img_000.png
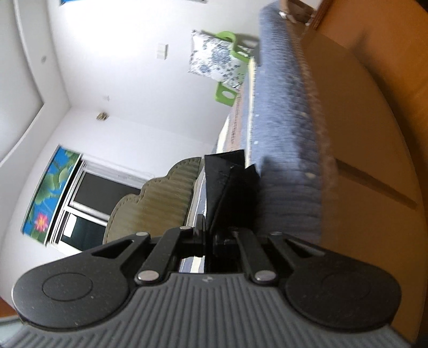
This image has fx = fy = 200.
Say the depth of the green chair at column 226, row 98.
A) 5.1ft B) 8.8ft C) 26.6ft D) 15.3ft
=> A)
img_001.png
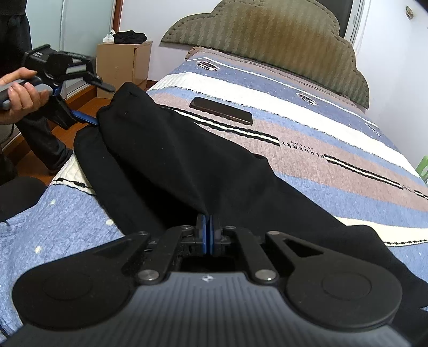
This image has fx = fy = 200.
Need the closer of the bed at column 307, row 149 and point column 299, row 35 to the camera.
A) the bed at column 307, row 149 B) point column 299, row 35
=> A)
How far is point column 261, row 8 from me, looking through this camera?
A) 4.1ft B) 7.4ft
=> A)
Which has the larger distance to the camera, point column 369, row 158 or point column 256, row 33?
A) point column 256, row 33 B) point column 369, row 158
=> A)
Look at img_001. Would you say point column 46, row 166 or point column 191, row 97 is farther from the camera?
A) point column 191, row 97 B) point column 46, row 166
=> B)
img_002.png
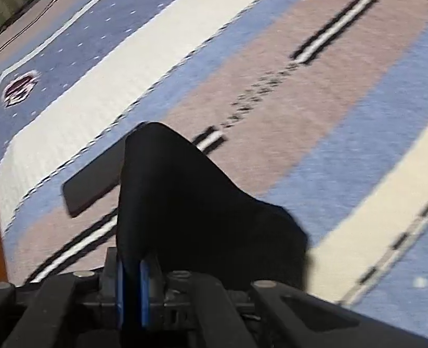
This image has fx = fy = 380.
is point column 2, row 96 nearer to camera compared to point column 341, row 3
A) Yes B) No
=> B)
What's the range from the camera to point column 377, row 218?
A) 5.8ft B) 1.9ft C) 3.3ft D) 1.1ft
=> D)
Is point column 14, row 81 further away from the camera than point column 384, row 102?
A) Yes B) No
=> A)
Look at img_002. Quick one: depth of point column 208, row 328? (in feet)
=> 0.2ft
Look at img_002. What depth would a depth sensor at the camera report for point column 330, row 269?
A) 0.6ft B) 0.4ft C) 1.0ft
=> C)
